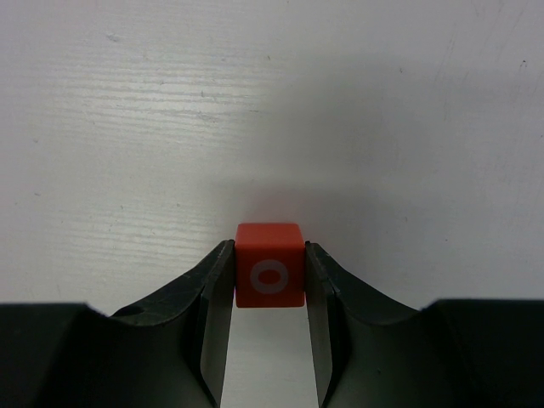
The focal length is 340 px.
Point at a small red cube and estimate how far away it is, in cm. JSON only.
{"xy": [270, 250], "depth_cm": 13.5}
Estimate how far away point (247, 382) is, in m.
0.18
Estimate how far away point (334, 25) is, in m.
0.14
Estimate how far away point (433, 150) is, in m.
0.16
